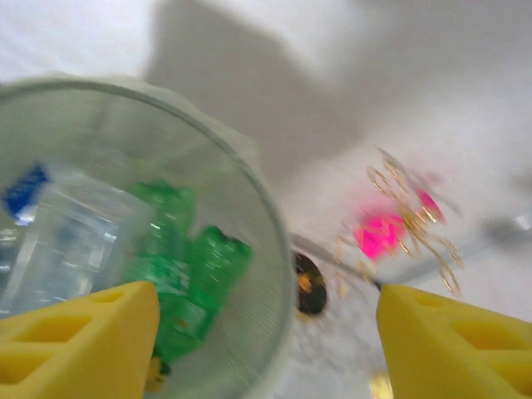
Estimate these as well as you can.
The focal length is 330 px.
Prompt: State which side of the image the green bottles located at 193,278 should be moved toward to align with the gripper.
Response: right

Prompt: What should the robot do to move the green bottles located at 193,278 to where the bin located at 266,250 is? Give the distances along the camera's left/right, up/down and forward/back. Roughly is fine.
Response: 7 cm to the right, then 2 cm up, then 3 cm forward

